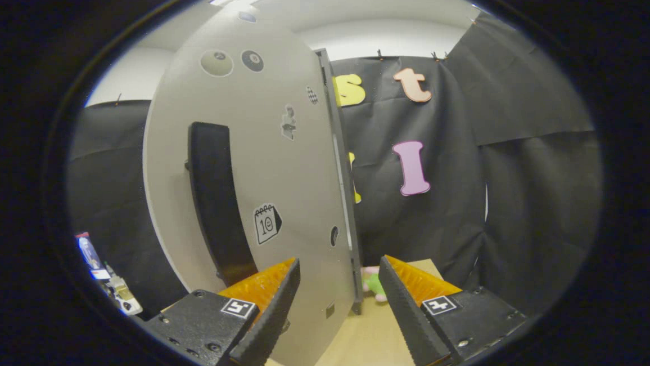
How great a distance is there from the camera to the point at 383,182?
2.980 ft

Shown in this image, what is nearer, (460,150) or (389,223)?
(460,150)

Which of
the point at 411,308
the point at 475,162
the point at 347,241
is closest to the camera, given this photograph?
the point at 411,308

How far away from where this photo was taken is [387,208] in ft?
3.02

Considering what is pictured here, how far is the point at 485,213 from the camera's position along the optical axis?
67.5 cm

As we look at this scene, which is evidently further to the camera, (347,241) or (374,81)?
(374,81)

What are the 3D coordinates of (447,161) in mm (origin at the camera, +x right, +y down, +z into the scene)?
(621, -130, 761)

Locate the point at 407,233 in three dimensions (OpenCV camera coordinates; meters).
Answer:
(0.460, 0.319, 0.898)

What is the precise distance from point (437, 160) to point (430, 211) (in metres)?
0.31

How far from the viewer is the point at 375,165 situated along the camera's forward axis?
0.91m

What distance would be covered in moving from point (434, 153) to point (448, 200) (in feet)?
0.95

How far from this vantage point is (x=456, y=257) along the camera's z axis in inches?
30.24

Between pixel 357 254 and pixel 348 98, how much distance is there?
87.7cm

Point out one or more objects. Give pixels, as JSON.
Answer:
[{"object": "light wooden tabletop", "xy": [360, 338]}, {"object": "long black handle", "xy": [215, 204]}]

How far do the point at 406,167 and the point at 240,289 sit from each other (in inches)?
35.99

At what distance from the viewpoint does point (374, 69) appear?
82.7cm

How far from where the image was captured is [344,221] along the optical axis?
0.43m

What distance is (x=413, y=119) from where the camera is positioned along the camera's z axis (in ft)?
2.61
